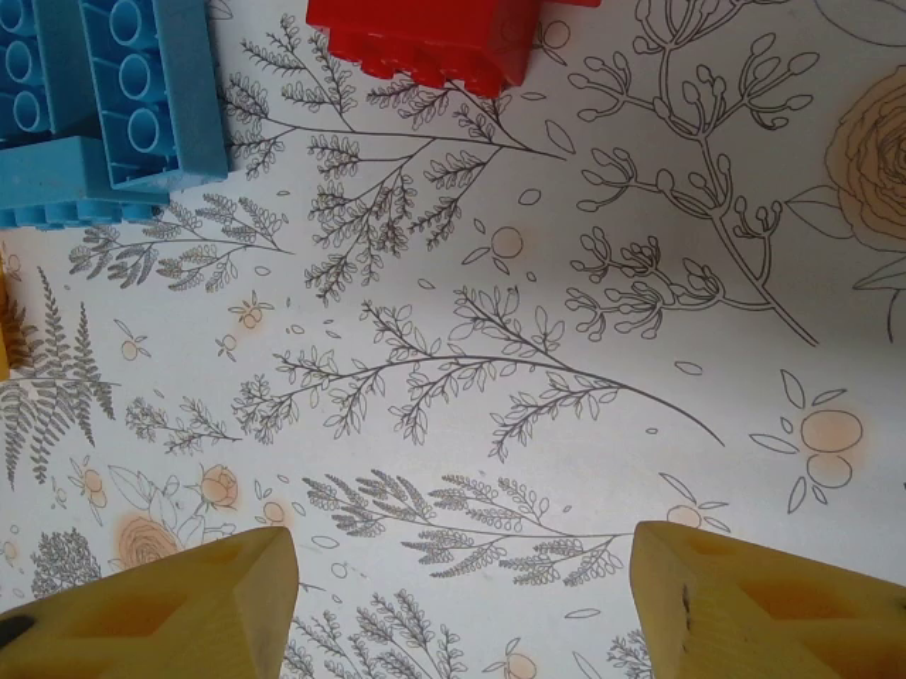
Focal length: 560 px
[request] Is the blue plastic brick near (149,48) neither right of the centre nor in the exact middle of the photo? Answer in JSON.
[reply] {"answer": "yes"}
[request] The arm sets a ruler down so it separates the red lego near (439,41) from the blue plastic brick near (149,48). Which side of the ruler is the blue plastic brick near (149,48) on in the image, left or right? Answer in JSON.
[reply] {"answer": "left"}
